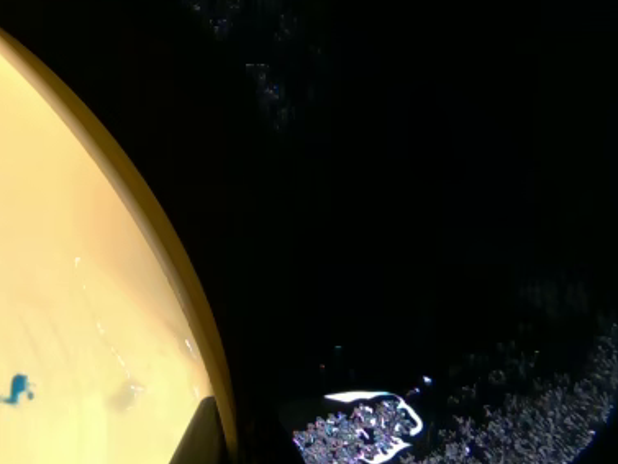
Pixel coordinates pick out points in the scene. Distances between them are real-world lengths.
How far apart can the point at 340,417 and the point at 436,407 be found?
0.018m

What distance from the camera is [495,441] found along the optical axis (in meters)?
0.100

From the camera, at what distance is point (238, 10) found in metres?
0.083

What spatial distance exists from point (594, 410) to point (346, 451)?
0.043 meters

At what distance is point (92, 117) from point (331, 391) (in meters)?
0.066

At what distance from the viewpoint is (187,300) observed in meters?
0.090

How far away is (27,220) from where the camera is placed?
9.0 cm

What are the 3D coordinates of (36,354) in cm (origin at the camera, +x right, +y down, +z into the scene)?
(-5.4, 2.5, 9.8)

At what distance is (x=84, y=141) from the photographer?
0.276 ft

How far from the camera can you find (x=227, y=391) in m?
0.093

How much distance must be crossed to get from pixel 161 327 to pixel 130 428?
2.5cm

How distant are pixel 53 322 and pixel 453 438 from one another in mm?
78

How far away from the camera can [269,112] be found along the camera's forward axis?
8.8cm

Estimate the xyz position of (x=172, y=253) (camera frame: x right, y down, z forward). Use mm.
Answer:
(-23, 4, 89)

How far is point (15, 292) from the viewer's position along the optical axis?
0.095m

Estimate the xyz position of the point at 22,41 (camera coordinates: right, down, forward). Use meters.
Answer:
(-0.048, -0.032, 0.083)

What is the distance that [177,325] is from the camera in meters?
0.092
